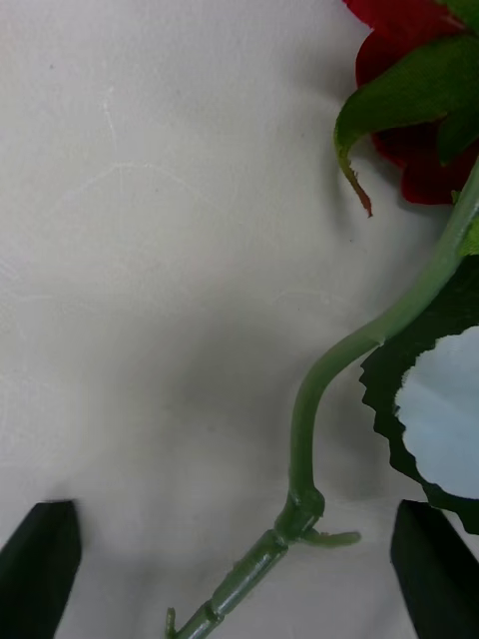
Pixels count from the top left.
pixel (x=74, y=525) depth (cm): 10.2
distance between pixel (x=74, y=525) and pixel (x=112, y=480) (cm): 1.6
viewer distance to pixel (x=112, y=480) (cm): 10.2
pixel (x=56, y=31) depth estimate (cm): 7.8
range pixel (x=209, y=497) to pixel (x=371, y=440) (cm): 4.8
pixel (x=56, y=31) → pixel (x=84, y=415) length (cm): 8.4
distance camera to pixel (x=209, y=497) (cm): 10.6
